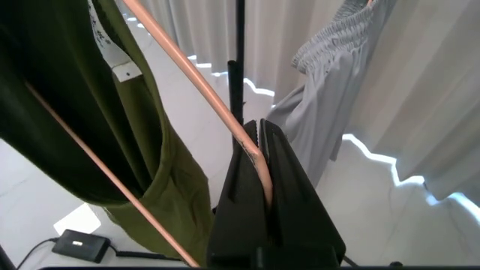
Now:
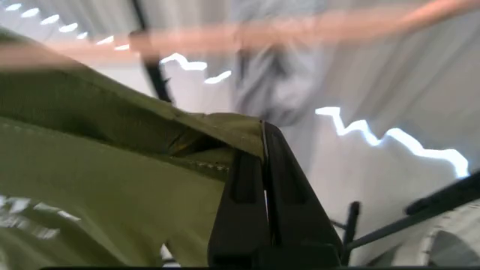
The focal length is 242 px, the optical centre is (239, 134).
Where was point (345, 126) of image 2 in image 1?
[401, 179]
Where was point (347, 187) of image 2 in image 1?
[392, 242]
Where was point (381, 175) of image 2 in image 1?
[433, 241]
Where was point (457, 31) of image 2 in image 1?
out of view
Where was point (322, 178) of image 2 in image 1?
[366, 225]
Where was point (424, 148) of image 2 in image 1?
out of view
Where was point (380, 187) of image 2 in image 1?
[431, 252]
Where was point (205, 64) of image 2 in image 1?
[272, 93]
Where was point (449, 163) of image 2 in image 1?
out of view
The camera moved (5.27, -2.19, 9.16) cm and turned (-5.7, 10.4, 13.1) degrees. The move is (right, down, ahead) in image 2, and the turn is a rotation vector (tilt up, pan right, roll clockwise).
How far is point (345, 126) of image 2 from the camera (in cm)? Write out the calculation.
Same point in image 1: (401, 179)
Lens distortion: small
Without the rotation = (401, 179) rotated by (5.7, -10.4, -13.1) degrees = (346, 122)
Parallax in y = 122 − 126 = -4 px, too small to triangulate
Depth ≈ 126.9 cm
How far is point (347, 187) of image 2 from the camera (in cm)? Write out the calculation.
Same point in image 1: (392, 242)
Lens distortion: small
Without the rotation = (392, 242) rotated by (5.7, -10.4, -13.1) degrees = (348, 178)
Parallax in y = 178 − 187 = -9 px, too small to triangulate
Depth ≈ 111.1 cm
